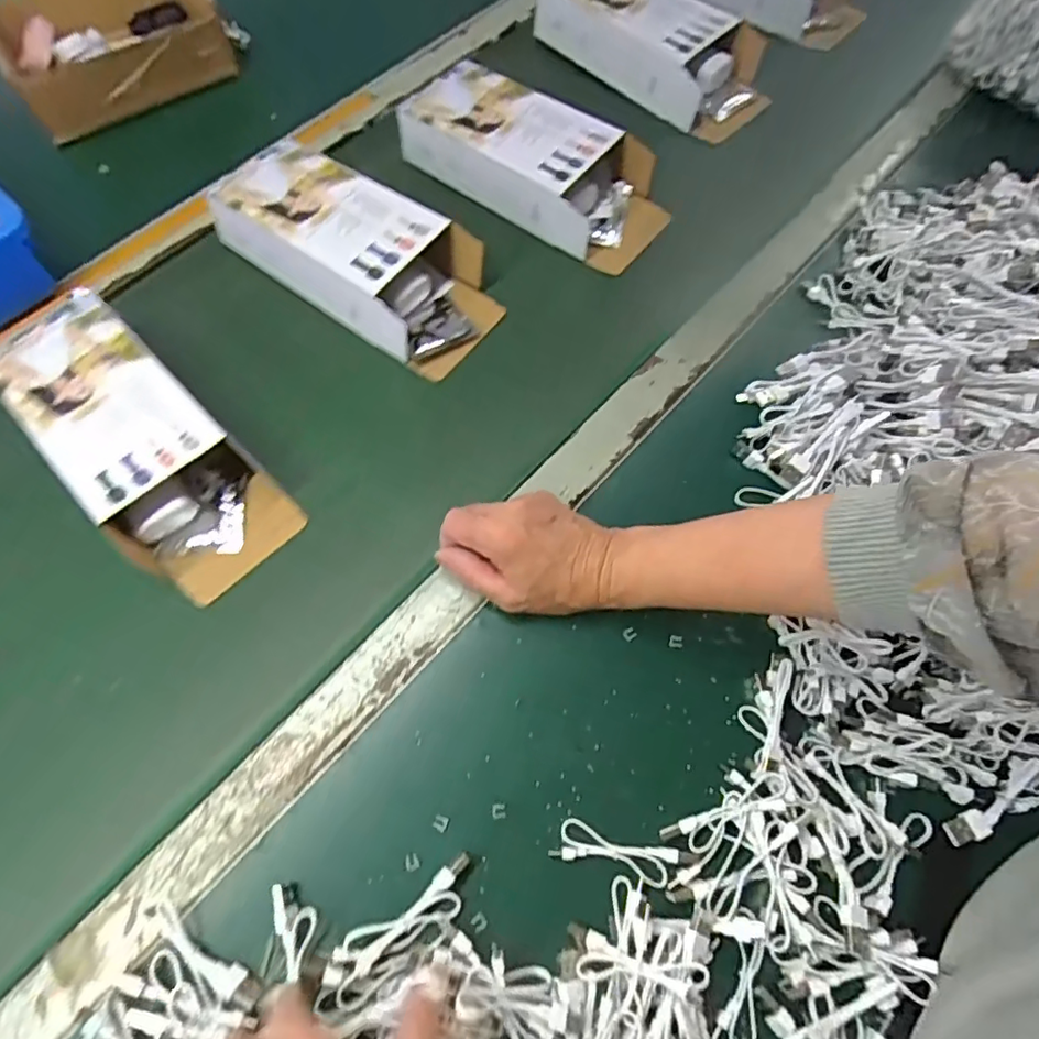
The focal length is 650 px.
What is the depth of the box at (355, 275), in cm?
55.9
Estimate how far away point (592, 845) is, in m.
0.369
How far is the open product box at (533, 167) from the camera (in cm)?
60.4
